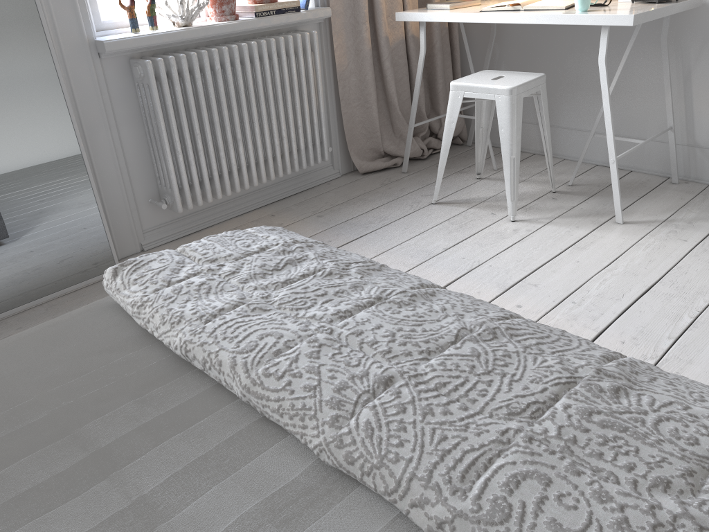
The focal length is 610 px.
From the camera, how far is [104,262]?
7.62 feet

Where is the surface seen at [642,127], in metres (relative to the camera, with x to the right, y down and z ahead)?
(1.34, -0.64, 2.87)

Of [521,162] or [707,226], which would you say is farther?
[521,162]

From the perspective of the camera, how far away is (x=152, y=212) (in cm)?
254

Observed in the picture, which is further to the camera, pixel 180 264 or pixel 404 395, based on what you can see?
pixel 180 264

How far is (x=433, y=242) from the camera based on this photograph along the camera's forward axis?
2.40 metres

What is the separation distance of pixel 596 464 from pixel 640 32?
2.71 m

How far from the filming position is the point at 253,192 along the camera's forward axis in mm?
2873

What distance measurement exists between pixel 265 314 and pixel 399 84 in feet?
8.29

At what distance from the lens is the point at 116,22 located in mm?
2326

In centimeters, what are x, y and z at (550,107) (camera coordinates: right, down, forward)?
(101, -81, 316)

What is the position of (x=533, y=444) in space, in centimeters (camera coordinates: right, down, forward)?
(17, 17, 57)

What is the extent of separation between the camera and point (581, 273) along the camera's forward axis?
2.09m

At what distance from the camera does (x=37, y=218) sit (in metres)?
2.12

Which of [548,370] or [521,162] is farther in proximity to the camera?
[521,162]

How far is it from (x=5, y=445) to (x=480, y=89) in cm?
216

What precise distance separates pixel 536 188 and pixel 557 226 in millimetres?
451

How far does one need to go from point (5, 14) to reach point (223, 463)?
1885 millimetres

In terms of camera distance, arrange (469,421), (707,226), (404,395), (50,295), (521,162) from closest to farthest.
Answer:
1. (469,421)
2. (404,395)
3. (50,295)
4. (707,226)
5. (521,162)

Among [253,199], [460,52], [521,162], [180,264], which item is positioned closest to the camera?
[180,264]

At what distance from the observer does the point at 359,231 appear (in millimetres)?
2545

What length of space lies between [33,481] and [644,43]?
290 centimetres

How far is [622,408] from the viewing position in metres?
0.61
